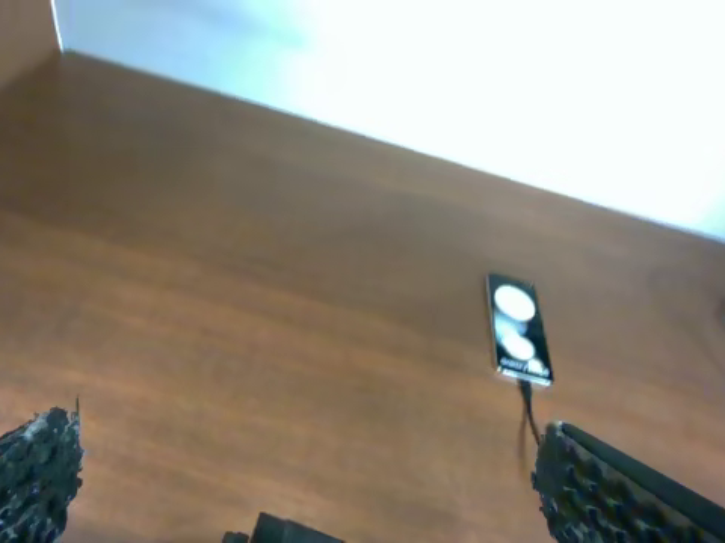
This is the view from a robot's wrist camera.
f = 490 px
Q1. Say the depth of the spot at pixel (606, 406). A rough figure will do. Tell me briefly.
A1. It's about 24 inches away.

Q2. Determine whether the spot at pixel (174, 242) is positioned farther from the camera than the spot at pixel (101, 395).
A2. Yep

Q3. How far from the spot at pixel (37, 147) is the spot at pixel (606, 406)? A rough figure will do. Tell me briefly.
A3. It comes to 32 inches.

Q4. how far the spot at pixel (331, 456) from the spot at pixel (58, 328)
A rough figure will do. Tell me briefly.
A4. That's roughly 12 inches.

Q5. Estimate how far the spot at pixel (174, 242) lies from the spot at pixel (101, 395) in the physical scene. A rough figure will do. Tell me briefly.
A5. Approximately 9 inches.

